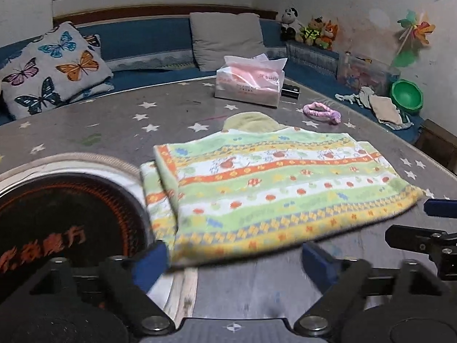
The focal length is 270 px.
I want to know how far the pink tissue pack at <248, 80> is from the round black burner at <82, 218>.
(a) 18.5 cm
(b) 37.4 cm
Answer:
(b) 37.4 cm
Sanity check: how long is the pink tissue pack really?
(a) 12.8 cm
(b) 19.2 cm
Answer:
(a) 12.8 cm
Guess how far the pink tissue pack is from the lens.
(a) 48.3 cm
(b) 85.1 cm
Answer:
(a) 48.3 cm
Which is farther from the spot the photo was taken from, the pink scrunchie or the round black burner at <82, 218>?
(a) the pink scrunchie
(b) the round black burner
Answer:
(a) the pink scrunchie
